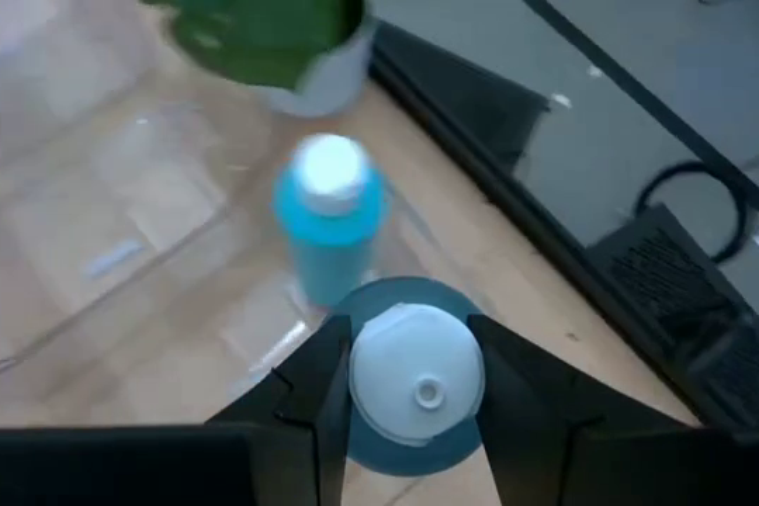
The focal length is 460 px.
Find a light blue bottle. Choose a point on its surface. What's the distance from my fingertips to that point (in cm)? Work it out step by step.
Where the fingertips would meet: pixel (407, 332), depth ≈ 10.9 cm
Light blue bottle: pixel (331, 191), depth ≈ 17.9 cm
Forward = object depth - fingertip depth = 17.9 - 10.9 = 7.0 cm
Right of the fingertips ≈ -2.3 cm
Down from the fingertips ≈ -4.3 cm
Straight-line distance = sqrt(forward^2 + right^2 + down^2) = sqrt(7.0^2 + (-2.3)^2 + (-4.3)^2) = 8.5 cm
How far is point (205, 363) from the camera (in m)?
0.31
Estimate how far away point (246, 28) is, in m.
0.21
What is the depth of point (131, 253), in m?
0.34
